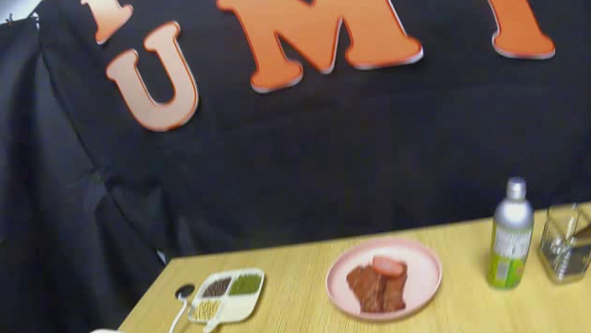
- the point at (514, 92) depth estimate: 495 millimetres
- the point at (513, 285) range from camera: 365 millimetres
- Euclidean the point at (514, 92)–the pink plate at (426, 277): 458 millimetres
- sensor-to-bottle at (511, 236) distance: 343 millimetres
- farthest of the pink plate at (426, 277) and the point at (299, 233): the point at (299, 233)
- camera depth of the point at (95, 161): 956 millimetres
